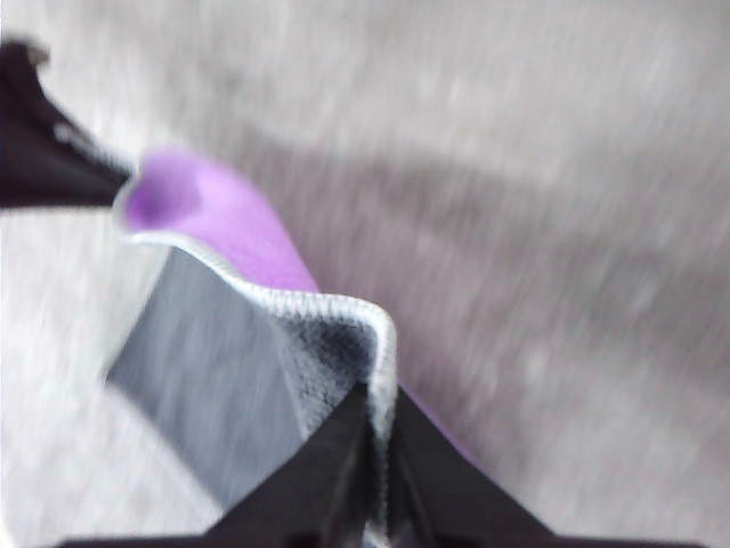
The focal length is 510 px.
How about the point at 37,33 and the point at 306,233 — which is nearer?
the point at 306,233

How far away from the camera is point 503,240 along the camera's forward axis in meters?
0.201

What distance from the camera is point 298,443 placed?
23.8 cm

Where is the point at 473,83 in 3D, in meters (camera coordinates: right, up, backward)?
(0.041, 0.078, -0.213)

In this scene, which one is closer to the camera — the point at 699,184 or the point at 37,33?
the point at 699,184

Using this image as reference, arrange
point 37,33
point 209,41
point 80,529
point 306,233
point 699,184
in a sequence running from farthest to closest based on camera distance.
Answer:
point 37,33 → point 80,529 → point 209,41 → point 306,233 → point 699,184

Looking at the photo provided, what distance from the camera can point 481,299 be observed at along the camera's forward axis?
203 mm

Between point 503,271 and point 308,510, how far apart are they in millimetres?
145

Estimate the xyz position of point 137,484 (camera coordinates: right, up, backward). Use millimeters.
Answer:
(-139, -124, -303)

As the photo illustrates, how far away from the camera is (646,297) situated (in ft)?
0.571

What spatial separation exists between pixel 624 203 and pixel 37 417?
1.298 feet

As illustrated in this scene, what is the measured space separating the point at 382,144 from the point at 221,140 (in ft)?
0.349

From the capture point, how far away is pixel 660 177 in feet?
0.573

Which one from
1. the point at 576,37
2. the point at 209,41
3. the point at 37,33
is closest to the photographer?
the point at 576,37

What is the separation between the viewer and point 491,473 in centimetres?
19.6

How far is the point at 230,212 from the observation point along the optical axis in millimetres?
236

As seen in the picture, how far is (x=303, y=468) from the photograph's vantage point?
8.3cm

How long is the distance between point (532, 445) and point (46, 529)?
343 millimetres

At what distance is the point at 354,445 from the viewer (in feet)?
0.295

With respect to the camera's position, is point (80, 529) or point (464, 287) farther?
point (80, 529)

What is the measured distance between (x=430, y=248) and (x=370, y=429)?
0.125 metres

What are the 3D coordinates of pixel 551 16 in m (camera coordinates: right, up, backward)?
(0.068, 0.098, -0.199)

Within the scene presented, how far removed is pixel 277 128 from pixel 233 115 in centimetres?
3.6
